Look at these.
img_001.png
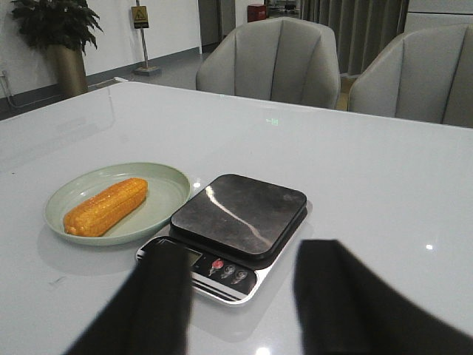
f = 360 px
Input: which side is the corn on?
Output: left
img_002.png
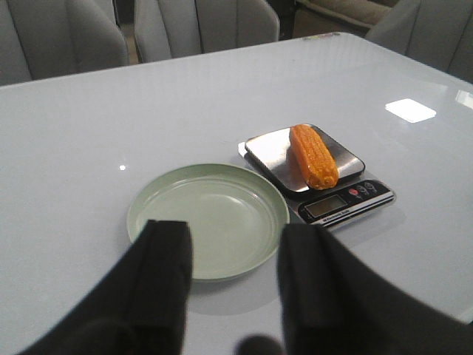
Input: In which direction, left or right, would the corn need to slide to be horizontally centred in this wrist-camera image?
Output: left
